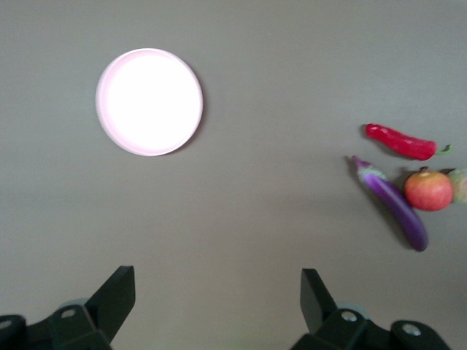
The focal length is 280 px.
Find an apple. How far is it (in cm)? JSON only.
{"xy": [428, 189], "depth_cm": 51.2}
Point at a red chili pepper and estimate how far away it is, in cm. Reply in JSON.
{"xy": [412, 147], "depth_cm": 52.4}
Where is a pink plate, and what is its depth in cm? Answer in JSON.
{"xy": [148, 95], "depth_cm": 55.2}
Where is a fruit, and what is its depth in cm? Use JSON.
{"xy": [456, 180], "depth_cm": 53.4}
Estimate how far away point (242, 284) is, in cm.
62.0
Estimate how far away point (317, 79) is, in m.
0.544
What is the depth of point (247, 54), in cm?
53.8
